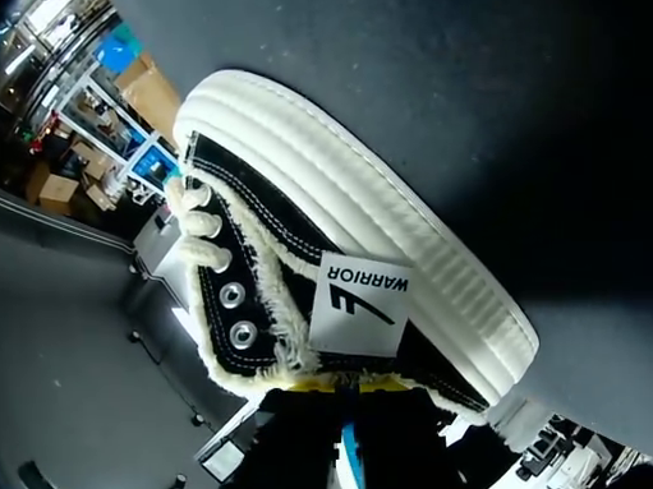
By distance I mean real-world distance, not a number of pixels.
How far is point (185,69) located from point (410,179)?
Looks like 259 mm.
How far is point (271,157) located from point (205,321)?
Looks like 73 mm.
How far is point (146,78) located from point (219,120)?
Looks like 755 mm.
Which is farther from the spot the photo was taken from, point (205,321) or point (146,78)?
It's point (146,78).
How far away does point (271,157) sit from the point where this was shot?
About 98 mm.
